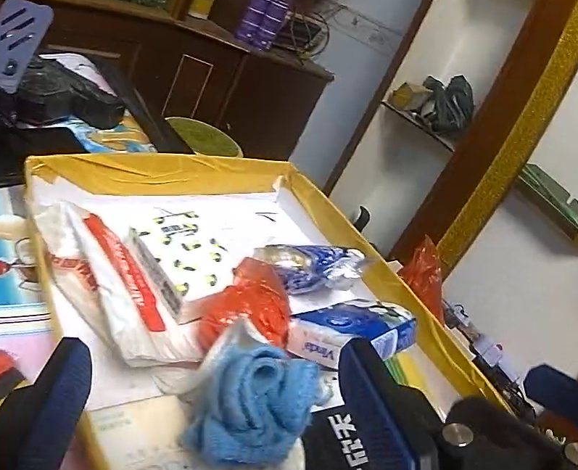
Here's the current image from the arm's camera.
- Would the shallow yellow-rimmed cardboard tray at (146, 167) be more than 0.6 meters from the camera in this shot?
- No.
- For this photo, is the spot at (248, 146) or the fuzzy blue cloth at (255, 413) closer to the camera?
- The fuzzy blue cloth at (255, 413).
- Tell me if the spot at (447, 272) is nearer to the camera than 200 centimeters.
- Yes.
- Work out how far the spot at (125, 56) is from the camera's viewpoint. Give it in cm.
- Around 124.6 centimeters.
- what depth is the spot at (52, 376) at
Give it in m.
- Around 0.088 meters.
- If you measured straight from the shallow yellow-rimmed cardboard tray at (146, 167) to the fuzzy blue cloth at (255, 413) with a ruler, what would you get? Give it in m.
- Around 0.229 meters.
